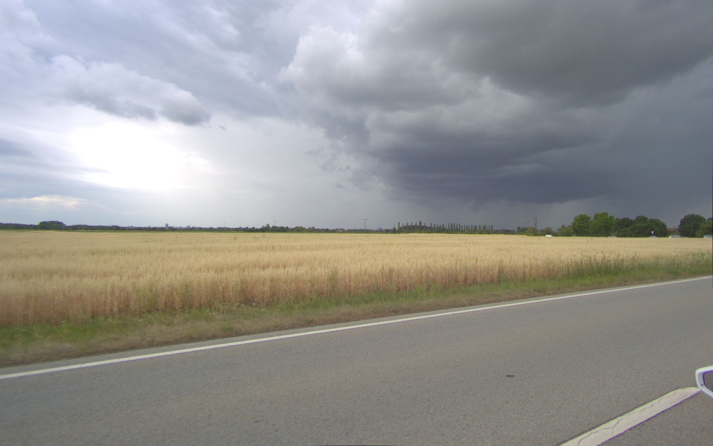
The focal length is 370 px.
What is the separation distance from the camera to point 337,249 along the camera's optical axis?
12087 mm

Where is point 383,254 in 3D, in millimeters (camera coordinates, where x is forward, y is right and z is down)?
(11117, 750, 841)

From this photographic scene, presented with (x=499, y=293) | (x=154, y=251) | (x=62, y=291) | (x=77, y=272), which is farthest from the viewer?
(x=154, y=251)

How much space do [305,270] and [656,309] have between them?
7.14 metres

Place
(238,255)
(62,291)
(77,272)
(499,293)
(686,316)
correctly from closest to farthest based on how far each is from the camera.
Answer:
(62,291) → (686,316) → (77,272) → (499,293) → (238,255)

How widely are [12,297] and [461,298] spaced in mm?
7921

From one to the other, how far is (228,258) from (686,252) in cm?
2145

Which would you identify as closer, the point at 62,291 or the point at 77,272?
the point at 62,291

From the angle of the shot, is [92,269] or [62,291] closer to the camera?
[62,291]

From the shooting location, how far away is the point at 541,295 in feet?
28.6

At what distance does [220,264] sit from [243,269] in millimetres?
611

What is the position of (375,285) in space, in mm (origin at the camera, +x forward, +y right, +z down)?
(8893, 397, 1387)

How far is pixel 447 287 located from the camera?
9022mm

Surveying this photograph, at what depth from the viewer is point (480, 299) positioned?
8.17m

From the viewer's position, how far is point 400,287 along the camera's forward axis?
897 cm

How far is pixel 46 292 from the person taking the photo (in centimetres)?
586

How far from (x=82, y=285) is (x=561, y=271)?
13403 millimetres

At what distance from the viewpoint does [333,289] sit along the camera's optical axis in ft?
25.6

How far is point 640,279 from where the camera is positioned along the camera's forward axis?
11908 mm

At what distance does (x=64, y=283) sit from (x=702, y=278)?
1774cm

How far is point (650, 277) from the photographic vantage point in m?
12.4

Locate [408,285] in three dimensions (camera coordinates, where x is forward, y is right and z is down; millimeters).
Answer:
(9113, 1235, 1443)

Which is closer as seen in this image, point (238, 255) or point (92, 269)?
point (92, 269)
